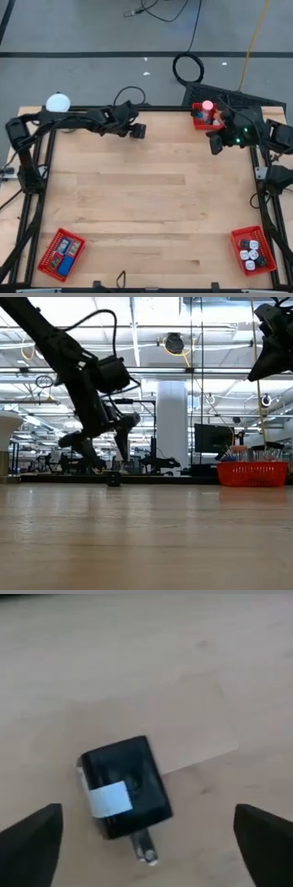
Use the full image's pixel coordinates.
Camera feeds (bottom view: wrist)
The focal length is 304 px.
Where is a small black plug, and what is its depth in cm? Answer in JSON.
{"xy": [125, 788], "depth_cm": 12.5}
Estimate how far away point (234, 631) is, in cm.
18.9
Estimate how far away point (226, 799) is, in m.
0.171
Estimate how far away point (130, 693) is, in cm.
16.6
